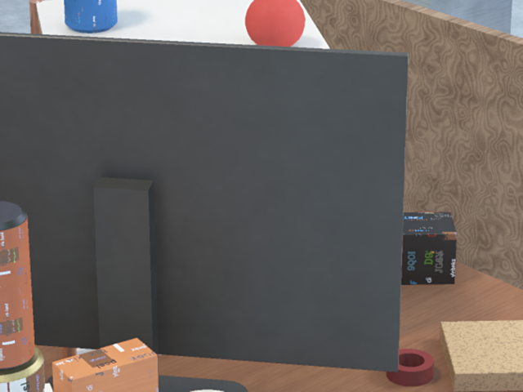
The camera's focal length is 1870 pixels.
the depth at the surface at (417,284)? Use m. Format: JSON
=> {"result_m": 2.26}
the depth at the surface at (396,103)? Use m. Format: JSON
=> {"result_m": 1.78}
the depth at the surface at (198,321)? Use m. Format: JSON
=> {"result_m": 1.91}
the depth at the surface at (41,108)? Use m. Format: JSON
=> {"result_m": 1.84}
